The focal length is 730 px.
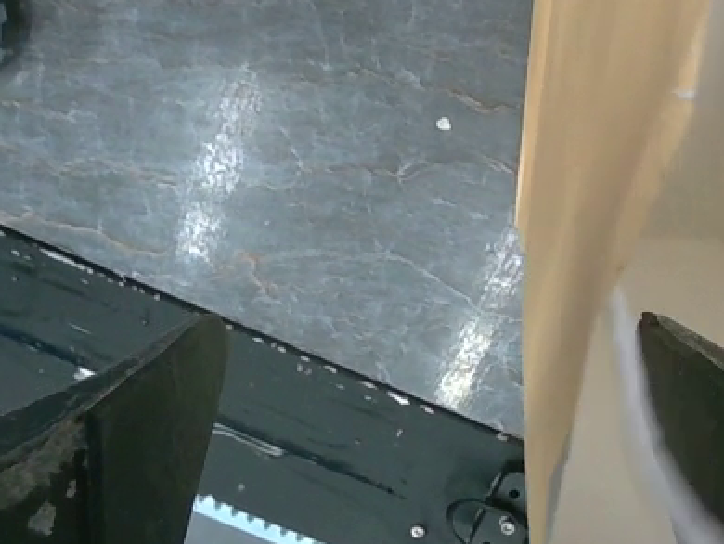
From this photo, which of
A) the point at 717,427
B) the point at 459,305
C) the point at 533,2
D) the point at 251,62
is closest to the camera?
the point at 717,427

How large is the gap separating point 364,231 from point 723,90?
0.19 metres

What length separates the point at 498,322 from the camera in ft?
1.30

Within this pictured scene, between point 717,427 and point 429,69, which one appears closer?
point 717,427

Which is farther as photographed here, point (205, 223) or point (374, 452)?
point (374, 452)

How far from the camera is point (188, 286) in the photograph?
422 mm

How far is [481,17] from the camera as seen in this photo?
34.5 centimetres

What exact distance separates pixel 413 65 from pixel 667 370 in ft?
0.87

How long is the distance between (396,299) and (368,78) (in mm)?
120

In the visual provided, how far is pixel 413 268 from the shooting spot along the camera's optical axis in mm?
395

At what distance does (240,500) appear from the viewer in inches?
18.13

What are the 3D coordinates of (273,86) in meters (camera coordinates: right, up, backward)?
(-0.045, 0.096, -0.375)

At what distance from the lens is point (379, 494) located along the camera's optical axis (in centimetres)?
44.3

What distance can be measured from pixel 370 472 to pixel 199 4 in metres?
0.28

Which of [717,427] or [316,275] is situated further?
[316,275]

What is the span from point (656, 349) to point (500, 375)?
0.28 meters

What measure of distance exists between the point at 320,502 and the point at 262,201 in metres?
0.19

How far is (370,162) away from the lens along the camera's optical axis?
0.38 m

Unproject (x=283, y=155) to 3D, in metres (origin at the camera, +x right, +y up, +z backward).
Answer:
(-0.041, 0.062, -0.387)

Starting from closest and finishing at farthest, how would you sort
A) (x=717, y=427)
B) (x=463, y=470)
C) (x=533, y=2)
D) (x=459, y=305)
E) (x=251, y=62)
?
(x=717, y=427)
(x=533, y=2)
(x=251, y=62)
(x=459, y=305)
(x=463, y=470)

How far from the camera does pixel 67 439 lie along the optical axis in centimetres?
9.2

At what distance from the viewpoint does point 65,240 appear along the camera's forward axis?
1.397 feet

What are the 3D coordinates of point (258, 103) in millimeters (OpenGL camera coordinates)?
(-53, 88, -379)
